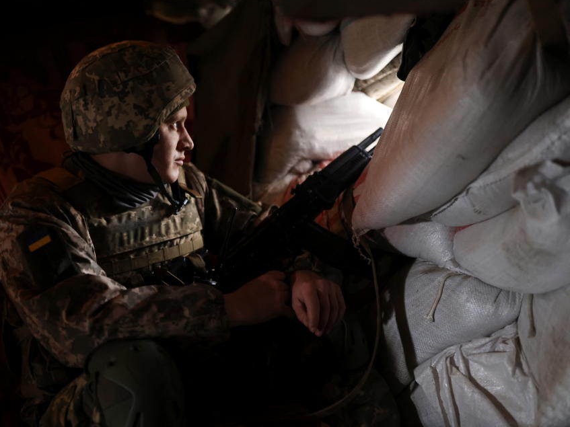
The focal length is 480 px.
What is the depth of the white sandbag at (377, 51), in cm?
109.2
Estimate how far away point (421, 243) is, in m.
0.936
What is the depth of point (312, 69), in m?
1.354
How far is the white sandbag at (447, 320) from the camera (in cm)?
93.7
